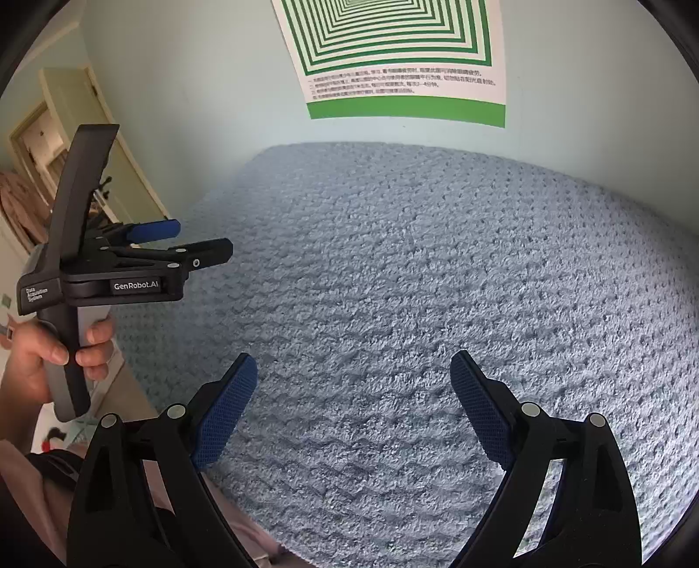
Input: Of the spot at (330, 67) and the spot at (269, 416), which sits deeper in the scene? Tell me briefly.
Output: The spot at (330, 67) is the more distant one.
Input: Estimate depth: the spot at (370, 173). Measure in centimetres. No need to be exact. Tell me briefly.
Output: Roughly 49 cm.
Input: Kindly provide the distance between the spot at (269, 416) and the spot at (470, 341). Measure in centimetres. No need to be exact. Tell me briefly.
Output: The distance is about 22 cm.
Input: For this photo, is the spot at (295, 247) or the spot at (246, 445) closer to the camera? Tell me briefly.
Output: It looks like the spot at (246, 445) is nearer.
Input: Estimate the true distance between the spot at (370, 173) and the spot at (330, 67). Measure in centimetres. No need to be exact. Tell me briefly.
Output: Estimated: 31 cm.
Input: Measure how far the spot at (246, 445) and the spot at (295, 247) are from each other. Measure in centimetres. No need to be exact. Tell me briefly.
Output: Best guess: 28 cm.
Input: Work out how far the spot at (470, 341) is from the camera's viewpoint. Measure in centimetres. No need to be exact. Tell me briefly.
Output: I'd say 25 cm.
